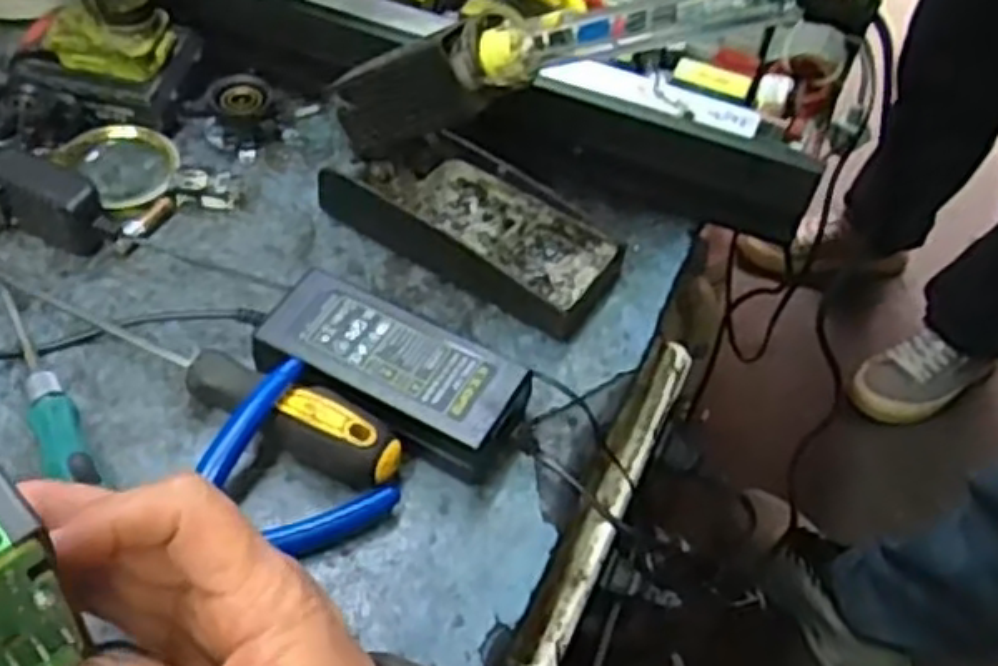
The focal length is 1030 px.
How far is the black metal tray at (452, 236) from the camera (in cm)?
57.1
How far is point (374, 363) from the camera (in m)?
0.483
